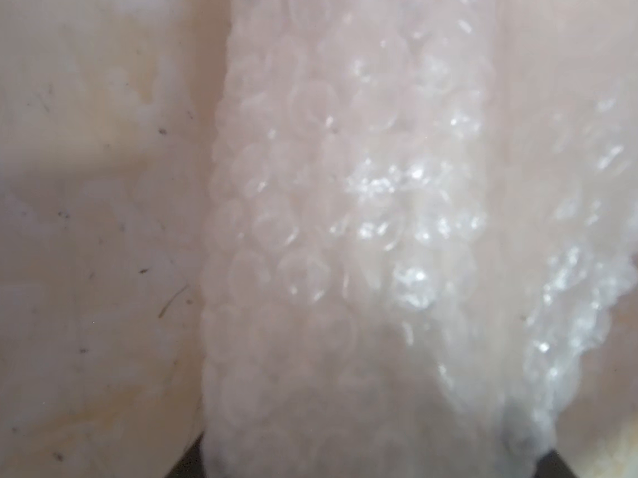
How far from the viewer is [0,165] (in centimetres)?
9.8

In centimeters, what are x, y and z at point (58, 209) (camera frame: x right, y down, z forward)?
(-6.3, -0.7, 10.1)

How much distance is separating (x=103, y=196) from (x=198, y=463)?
0.065m

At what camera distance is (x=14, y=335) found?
101 millimetres

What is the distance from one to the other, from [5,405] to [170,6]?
4.00 inches

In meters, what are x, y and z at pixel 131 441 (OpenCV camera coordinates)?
(-0.048, 0.049, 0.110)

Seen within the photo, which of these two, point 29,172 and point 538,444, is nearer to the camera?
point 538,444

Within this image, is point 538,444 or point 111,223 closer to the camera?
point 538,444

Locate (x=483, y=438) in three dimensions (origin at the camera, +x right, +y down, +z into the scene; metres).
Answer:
(0.031, 0.035, 0.070)

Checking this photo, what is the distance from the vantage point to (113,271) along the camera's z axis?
0.348 ft

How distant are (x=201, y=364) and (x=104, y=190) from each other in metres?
0.051

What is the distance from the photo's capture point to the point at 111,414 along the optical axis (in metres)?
0.108

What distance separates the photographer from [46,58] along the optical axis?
0.323 feet

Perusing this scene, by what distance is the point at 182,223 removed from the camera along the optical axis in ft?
0.361

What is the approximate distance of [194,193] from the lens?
111 mm

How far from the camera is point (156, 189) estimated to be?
10.8cm

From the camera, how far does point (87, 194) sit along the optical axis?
10.3 centimetres

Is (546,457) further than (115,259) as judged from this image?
No

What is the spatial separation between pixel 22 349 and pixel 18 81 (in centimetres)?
6.0

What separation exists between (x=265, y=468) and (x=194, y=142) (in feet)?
0.256

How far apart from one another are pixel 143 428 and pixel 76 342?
0.028 m
